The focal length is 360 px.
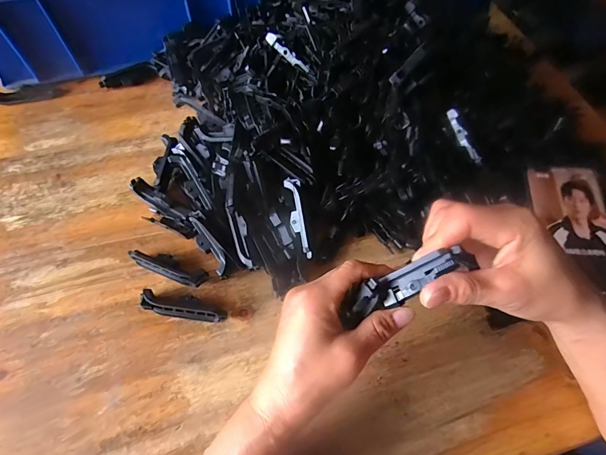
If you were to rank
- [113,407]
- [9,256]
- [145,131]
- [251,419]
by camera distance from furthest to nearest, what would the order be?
[145,131]
[9,256]
[113,407]
[251,419]

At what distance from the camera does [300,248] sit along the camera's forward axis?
331mm

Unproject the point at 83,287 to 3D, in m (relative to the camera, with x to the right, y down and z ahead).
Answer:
(-0.199, 0.054, 0.328)

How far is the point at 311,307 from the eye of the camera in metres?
0.223

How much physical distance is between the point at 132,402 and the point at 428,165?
0.327 metres

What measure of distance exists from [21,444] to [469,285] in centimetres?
33.8

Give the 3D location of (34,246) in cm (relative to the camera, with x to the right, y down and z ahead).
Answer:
(-25.4, 1.8, 34.4)

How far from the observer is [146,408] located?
0.282 m

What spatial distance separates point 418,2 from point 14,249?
1.542 ft

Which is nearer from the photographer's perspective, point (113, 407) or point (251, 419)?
point (251, 419)

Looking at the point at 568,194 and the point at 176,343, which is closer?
the point at 176,343

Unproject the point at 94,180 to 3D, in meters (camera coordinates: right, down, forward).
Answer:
(-0.221, -0.049, 0.383)

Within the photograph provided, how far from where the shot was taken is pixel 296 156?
33.3 centimetres

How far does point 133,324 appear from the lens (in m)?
0.312

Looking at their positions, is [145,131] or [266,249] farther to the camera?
[145,131]

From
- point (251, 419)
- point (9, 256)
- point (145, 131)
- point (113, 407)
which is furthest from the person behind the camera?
point (145, 131)

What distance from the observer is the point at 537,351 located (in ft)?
1.009

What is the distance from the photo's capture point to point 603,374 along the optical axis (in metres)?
0.239

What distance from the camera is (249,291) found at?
1.088 ft

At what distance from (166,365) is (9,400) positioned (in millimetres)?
118

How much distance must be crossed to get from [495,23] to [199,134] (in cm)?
52.3

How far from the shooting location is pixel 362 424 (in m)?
0.281

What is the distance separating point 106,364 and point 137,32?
1.254 feet
